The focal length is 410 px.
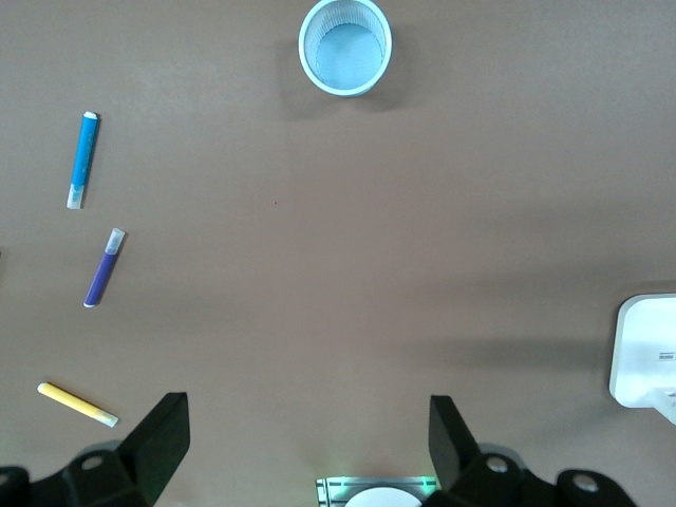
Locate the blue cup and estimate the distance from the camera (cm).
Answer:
(344, 48), 47.8 cm

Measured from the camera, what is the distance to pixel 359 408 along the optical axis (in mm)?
630

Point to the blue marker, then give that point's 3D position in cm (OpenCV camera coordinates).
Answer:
[81, 161], at (-34.3, -12.5, 53.7)

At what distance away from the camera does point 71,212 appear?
56.8cm

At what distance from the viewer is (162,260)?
1.902 feet

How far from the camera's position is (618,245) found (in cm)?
52.9

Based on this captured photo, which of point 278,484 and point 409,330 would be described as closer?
point 409,330

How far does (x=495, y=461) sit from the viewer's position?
0.342 ft

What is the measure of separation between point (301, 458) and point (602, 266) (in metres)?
0.537

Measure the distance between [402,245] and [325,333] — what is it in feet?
0.561

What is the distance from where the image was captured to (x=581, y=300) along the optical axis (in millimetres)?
555

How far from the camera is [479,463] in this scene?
0.106 metres

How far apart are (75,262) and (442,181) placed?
531 mm

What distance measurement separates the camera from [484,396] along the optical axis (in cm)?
60.9

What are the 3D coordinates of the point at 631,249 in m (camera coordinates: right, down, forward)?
(0.380, -0.007, 0.530)

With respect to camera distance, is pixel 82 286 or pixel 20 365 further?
pixel 20 365

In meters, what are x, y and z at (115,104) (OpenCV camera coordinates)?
(-0.289, -0.194, 0.520)

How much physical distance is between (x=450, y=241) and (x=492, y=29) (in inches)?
10.06

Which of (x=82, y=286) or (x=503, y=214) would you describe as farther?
(x=82, y=286)
